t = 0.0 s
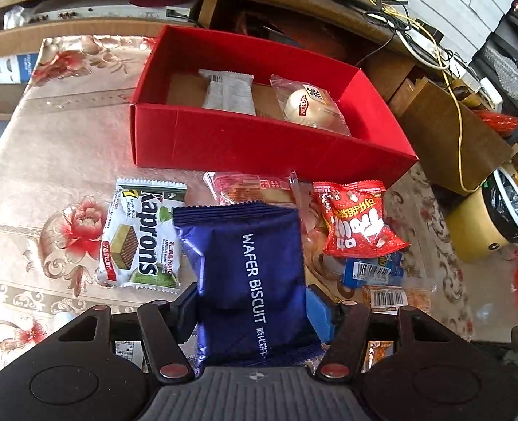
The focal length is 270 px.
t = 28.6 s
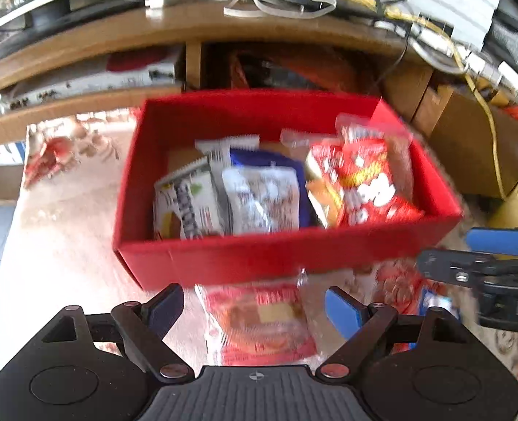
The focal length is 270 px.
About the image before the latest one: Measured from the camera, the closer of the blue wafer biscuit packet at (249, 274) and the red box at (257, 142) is the blue wafer biscuit packet.
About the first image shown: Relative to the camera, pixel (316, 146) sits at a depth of two hundred thirty-four millimetres.
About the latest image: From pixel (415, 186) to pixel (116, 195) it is three hundred twenty millimetres.
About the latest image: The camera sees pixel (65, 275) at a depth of one hundred ninety-six millimetres.
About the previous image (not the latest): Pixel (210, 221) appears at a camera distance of one hundred forty millimetres.
